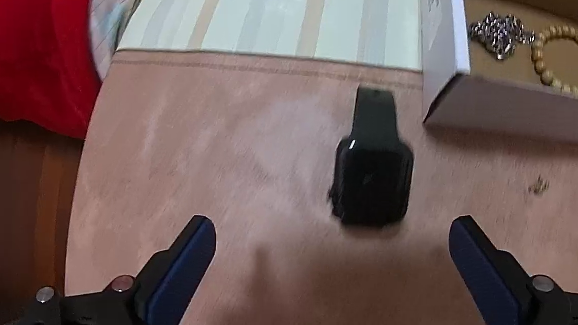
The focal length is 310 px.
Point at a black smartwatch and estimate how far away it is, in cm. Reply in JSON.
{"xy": [372, 174], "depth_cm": 12.9}
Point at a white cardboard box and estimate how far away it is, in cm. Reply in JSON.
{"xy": [547, 110], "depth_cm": 13.3}
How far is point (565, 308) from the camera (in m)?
0.05
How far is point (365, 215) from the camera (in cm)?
13.1
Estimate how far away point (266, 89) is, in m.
0.19
